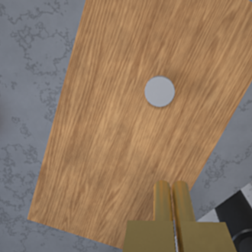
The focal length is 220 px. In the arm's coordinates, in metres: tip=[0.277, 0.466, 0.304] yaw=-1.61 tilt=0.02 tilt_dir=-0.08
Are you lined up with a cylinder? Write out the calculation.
Cylinder: pixel (159, 91)
Spot straight below the gripper: (161, 100)
Error right in the picture ≈ -0.004 m
Error up in the picture ≈ 0.016 m
Picture right, in the arm's axes = (cos(yaw), sin(yaw)) = (cos(-1.61), sin(-1.61)) = (-0.039, -0.999)
Picture up, in the arm's axes = (-sin(yaw), cos(yaw)) = (0.999, -0.039)
Move = error right × picture right + error up × picture up = -0.004 × (-0.039, -0.999) + 0.016 × (0.999, -0.039) = (0.016, 0.003) m
Target = tip + move = (0.277, 0.466) + (0.016, 0.003) = (0.293, 0.469) m
Length of the move = √(0.016² + 0.003²) = 0.016 m
Lined up (within 0.02 m)? 0.016 < 0.02, so yes
